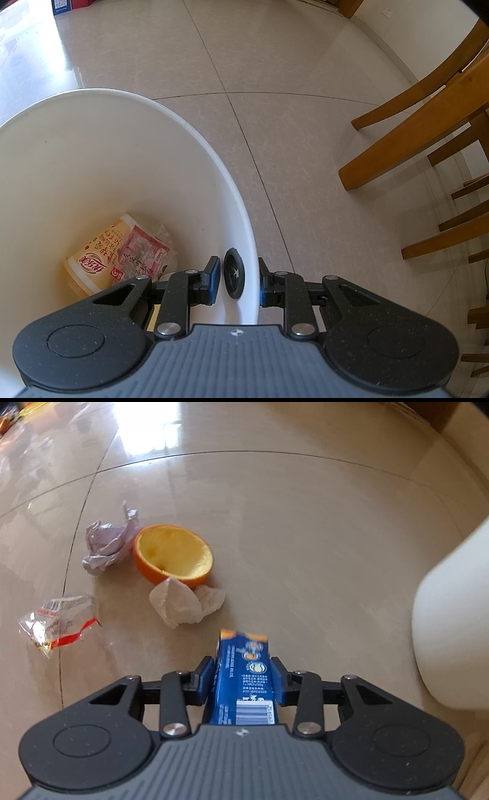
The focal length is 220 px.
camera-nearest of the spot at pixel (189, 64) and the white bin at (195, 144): the white bin at (195, 144)
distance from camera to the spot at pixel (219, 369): 4.5cm
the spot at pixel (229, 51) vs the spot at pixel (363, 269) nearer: the spot at pixel (363, 269)
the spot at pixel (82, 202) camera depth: 20.4cm
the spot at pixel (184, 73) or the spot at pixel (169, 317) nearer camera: the spot at pixel (169, 317)
